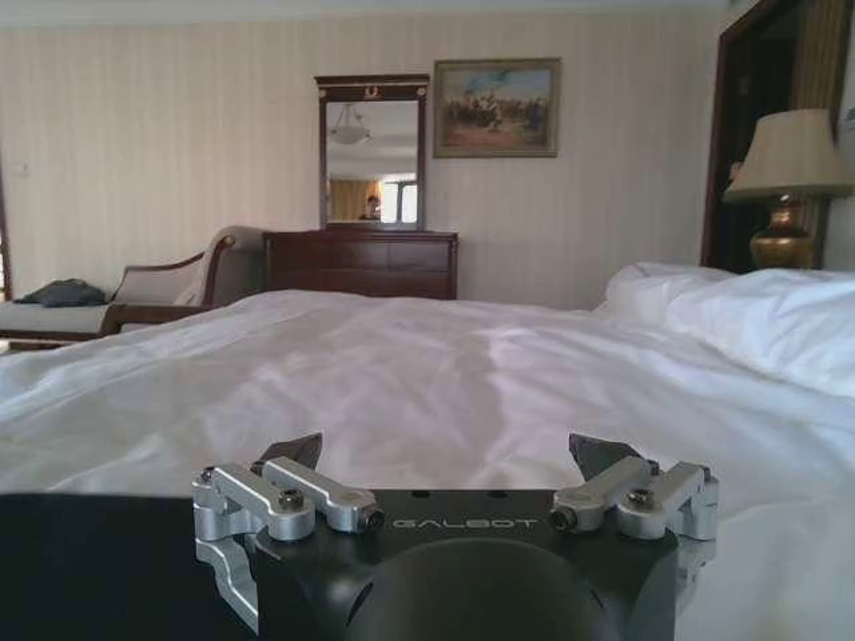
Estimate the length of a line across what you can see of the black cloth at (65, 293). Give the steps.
Real span ≈ 45.7 cm
Edge pixels: (31, 293), (103, 293)
Apparent span = 103 − 31 = 72 px
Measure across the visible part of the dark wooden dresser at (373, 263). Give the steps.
Real span ≈ 113.9 cm
Edge pixels: (267, 260), (456, 266)
Apparent span = √((456 − 267)² + (266 − 260)²) = 189 px
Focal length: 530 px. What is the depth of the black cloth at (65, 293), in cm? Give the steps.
Distance = focal length × real span / apparent span = 530 × 45.7 / 72 = 336.4 cm
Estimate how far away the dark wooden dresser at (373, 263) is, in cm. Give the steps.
Distance = focal length × real span / apparent span = 530 × 113.9 / 189 = 319.4 cm
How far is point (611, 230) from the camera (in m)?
3.399
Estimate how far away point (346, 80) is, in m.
3.347
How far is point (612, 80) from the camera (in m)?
3.279
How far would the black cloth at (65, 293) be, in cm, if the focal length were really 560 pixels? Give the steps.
Distance = focal length × real span / apparent span = 560 × 45.7 / 72 = 355.4 cm
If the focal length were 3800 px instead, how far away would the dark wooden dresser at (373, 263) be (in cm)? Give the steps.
Distance = focal length × real span / apparent span = 3800 × 113.9 / 189 = 2290.1 cm
